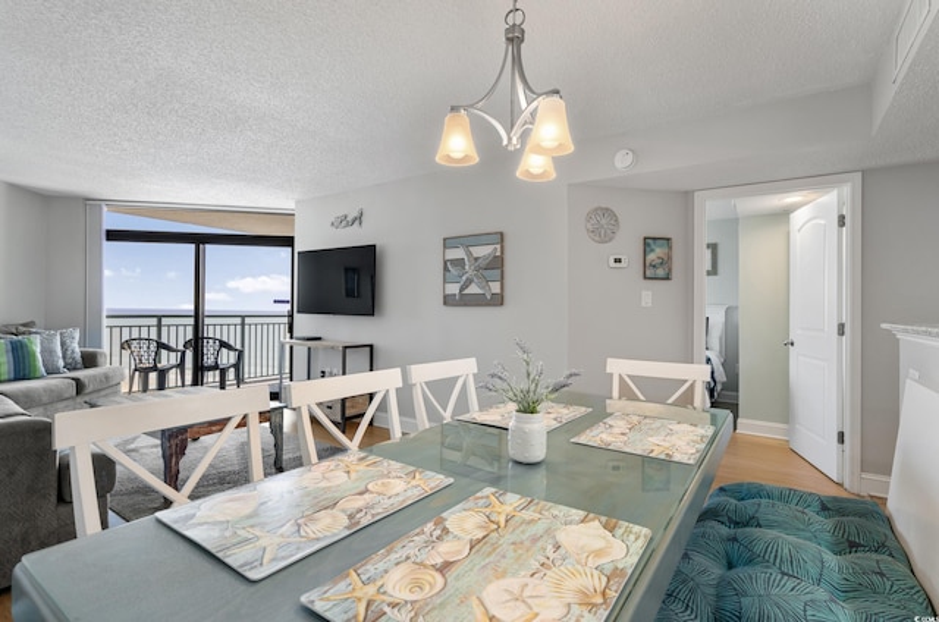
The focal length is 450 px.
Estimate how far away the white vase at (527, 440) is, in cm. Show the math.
Edge pixels: (527, 413), (527, 464)
True size ≈ 14.0 cm
Size in pixels = 464 − 413 = 51 px
Distance from the camera = focal length × true size ÷ size in pixels = 450 × 14.0 ÷ 51 = 123.5 cm
